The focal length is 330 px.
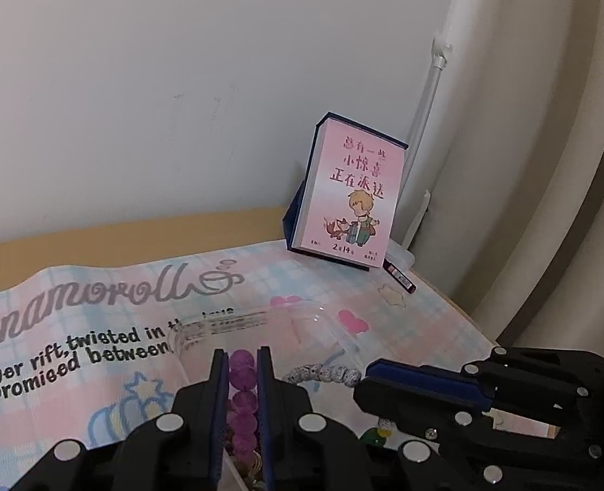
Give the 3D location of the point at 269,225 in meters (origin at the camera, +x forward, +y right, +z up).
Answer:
(0.424, -0.041, 0.026)

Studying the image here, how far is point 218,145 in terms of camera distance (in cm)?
37.0

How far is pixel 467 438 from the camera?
0.090 meters

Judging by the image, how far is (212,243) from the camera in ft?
1.115

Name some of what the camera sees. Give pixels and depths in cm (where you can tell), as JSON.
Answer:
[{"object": "purple bead bracelet", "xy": [242, 366]}, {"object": "pink desk calendar", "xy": [351, 196], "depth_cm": 35.7}, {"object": "pastel checked mat", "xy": [47, 329], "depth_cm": 16.4}, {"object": "dark pen", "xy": [400, 278], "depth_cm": 40.9}, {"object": "clear plastic tray", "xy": [321, 320]}]

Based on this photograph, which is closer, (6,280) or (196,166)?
(6,280)

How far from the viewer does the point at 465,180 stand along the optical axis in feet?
1.772

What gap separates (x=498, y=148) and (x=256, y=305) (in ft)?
1.686

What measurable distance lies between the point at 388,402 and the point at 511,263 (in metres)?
0.469

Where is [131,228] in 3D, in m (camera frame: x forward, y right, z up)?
(0.312, -0.175, 0.020)

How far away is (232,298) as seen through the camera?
0.897 ft

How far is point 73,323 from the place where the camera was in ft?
0.566

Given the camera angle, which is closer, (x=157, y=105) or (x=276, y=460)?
(x=276, y=460)

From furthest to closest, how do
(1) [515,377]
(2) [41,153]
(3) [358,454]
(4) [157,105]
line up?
(4) [157,105] → (2) [41,153] → (1) [515,377] → (3) [358,454]

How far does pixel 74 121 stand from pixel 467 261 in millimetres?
643

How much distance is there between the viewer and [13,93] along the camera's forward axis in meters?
0.178

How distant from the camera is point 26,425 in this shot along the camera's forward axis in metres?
0.112

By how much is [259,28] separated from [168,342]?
33.7 centimetres
